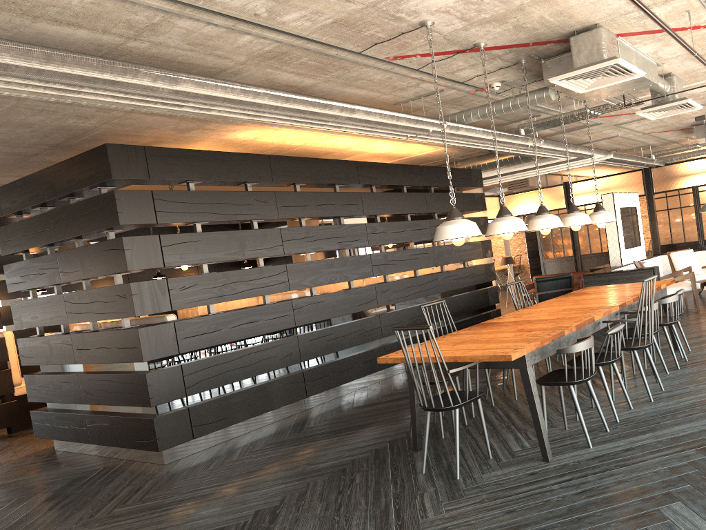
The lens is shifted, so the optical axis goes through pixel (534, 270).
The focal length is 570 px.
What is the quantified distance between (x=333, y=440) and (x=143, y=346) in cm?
176

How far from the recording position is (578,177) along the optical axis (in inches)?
648

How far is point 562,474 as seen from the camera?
11.8 ft

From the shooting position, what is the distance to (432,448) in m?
4.39

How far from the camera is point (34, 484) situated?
4.90m

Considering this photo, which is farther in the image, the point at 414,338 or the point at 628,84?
the point at 414,338

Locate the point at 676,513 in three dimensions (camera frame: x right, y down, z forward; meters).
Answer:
(0.72, 1.23, 2.91)

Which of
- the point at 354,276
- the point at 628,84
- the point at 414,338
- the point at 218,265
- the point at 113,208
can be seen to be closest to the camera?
the point at 113,208

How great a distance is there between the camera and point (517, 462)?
12.7 feet

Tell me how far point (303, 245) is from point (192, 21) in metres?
3.05

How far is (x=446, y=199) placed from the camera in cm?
855

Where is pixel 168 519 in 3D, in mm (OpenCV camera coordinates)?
(-2378, 1619, 3731)

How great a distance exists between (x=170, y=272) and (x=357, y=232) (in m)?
5.85

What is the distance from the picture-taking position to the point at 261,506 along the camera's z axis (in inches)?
147

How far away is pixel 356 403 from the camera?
6.17 meters

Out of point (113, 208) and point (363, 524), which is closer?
point (363, 524)

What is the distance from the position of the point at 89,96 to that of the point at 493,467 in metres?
3.46

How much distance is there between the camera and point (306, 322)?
20.4ft

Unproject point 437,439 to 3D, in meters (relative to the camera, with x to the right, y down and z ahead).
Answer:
(-0.77, 1.35, 4.59)

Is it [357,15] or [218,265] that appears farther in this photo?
[218,265]

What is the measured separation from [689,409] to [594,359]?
94cm

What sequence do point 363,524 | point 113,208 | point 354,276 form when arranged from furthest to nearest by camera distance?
point 354,276, point 113,208, point 363,524

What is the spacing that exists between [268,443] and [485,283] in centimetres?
468
